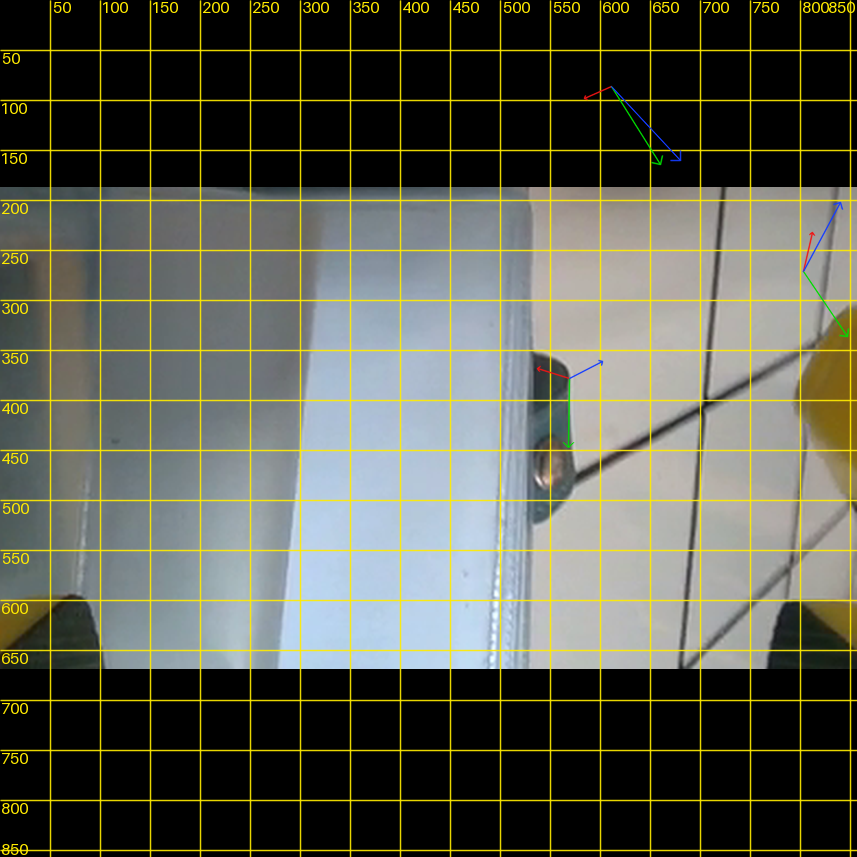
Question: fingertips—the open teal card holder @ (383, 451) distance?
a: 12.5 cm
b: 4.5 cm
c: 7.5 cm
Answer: b: 4.5 cm

